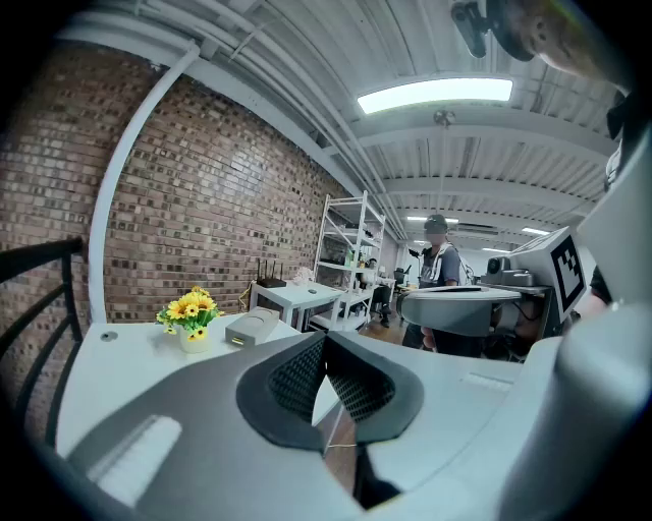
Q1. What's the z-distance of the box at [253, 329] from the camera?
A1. 477 millimetres.

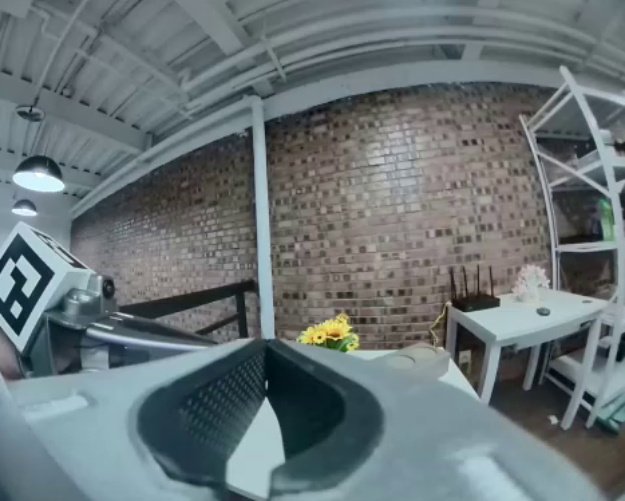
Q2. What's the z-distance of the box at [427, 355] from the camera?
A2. 557 millimetres.

